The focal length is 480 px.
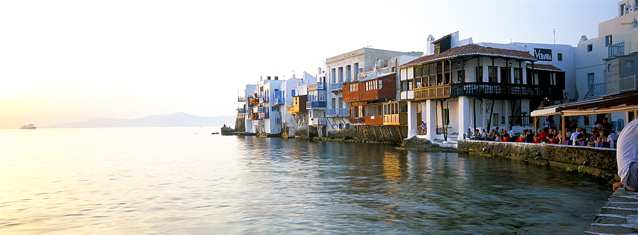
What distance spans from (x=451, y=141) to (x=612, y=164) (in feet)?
63.5

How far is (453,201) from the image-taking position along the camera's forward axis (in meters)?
14.4

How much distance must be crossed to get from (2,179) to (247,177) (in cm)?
1287

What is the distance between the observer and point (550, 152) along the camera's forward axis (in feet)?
75.6

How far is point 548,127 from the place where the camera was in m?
34.2

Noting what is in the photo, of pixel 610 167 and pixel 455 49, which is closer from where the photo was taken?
pixel 610 167

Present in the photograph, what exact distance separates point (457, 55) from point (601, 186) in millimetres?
19803

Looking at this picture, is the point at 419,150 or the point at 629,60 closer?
the point at 629,60

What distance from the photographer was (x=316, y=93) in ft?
219

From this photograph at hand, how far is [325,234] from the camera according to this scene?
1068 cm

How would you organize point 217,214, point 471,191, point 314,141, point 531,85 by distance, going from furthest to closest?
point 314,141, point 531,85, point 471,191, point 217,214

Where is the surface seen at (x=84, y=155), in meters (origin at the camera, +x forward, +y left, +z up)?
(43.75, 21.24, -3.47)

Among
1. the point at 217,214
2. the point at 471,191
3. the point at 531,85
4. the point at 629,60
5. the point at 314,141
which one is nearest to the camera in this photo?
the point at 217,214

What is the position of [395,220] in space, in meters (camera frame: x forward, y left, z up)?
(11.84, -1.89, -2.53)

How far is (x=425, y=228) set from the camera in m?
11.0

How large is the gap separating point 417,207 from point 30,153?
47912 millimetres

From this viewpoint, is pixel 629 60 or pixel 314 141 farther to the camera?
pixel 314 141

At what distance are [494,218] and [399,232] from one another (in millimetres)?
2902

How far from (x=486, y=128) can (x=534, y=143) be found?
37.8 ft

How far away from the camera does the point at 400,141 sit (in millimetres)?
47438

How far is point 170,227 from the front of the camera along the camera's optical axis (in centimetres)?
1166

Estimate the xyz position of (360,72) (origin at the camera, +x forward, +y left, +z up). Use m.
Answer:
(57.47, -4.97, 5.31)

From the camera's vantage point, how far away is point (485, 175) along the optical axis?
2052cm
